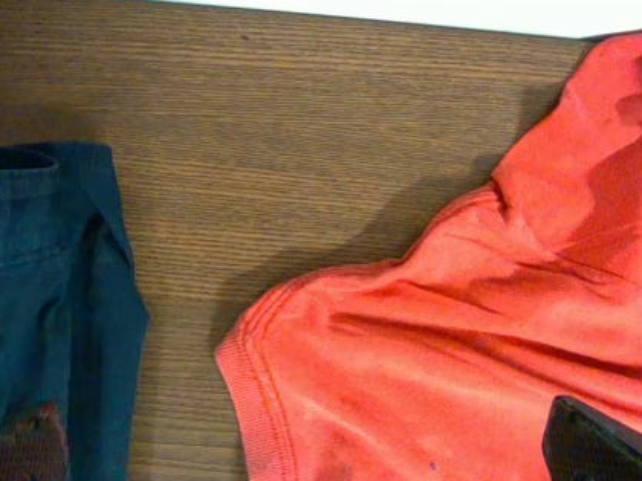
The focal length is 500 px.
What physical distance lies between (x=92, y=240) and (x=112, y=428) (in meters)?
0.083

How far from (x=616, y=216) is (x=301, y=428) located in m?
0.187

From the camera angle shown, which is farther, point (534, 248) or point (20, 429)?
point (534, 248)

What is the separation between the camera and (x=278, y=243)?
0.243 meters

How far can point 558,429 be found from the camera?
0.091m

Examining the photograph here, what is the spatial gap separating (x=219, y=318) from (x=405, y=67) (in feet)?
0.519

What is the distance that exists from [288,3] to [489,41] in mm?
108

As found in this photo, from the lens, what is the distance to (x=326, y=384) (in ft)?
0.759

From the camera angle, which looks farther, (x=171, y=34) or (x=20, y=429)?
(x=171, y=34)

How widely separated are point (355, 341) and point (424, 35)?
6.36 inches

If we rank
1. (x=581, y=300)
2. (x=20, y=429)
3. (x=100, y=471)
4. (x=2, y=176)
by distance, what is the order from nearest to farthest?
(x=20, y=429) < (x=2, y=176) < (x=100, y=471) < (x=581, y=300)

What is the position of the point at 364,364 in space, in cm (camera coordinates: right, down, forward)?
(2.0, 5.8, 23.4)

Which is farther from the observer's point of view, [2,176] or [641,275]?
[641,275]

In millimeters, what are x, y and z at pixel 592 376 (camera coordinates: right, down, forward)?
(132, 66, 242)

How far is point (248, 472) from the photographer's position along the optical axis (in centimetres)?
22.6

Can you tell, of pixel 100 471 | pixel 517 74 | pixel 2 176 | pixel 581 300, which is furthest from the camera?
pixel 517 74

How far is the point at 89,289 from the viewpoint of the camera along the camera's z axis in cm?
21.8

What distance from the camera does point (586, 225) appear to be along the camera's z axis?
9.86 inches

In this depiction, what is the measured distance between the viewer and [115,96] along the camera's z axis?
24.3cm

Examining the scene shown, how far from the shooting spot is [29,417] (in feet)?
0.270

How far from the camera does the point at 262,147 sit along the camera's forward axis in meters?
0.247

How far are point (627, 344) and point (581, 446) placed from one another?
0.198 meters

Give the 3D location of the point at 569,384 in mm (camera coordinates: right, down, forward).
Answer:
(121, 70, 241)
